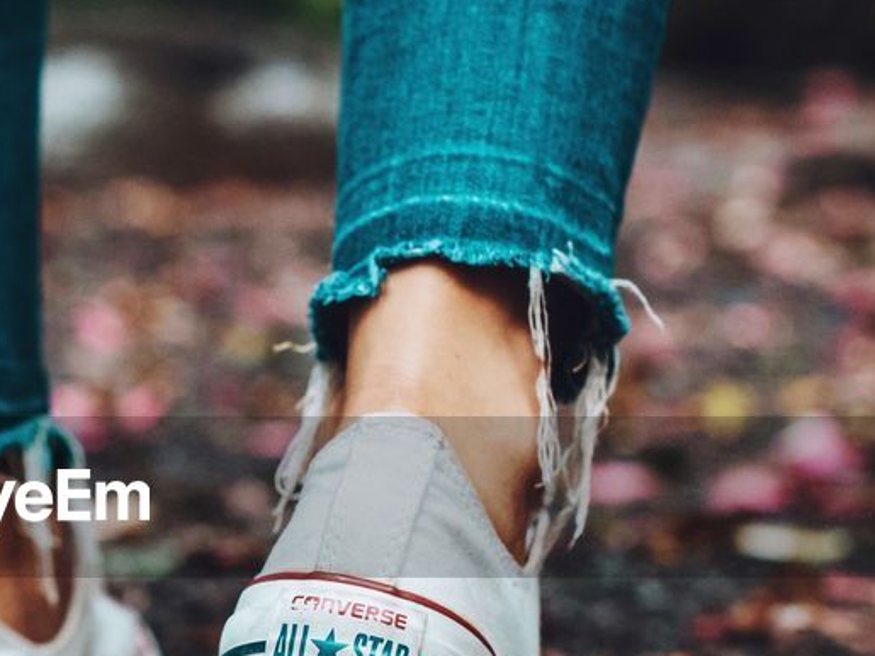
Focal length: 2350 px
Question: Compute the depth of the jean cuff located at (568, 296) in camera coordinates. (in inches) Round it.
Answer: ~29 in

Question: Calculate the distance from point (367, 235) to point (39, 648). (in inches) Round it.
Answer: ~9 in

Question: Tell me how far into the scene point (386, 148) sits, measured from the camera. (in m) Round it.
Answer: ~0.75 m

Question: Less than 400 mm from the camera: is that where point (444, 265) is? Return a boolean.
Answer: False

